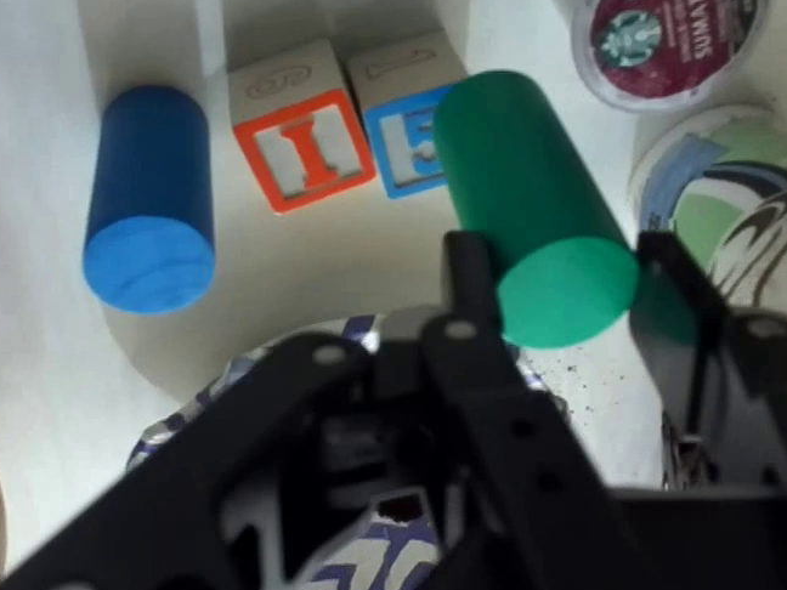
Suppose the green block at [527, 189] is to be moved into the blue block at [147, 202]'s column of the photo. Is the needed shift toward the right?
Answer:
no
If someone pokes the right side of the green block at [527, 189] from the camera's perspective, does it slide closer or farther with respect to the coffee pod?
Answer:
farther
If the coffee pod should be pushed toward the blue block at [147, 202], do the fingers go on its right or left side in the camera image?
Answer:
right
